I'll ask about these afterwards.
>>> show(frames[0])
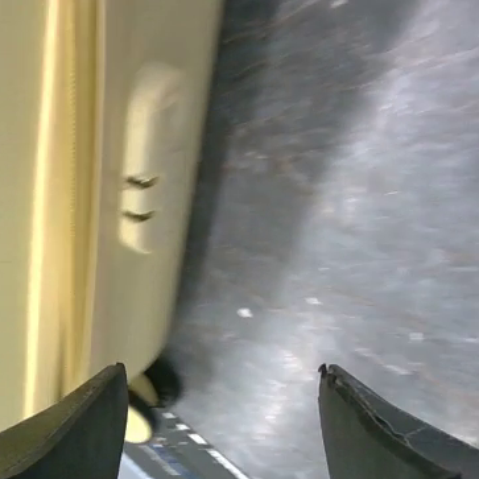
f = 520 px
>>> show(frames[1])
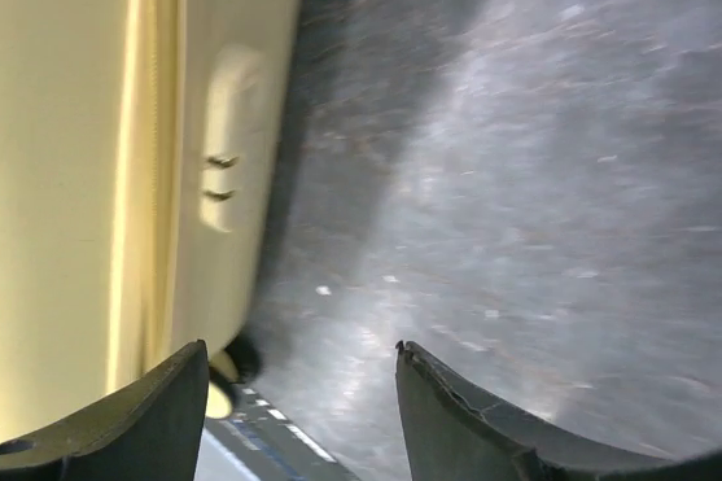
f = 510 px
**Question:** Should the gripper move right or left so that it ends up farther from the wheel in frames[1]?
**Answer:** Right

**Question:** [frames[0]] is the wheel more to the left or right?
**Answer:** Left

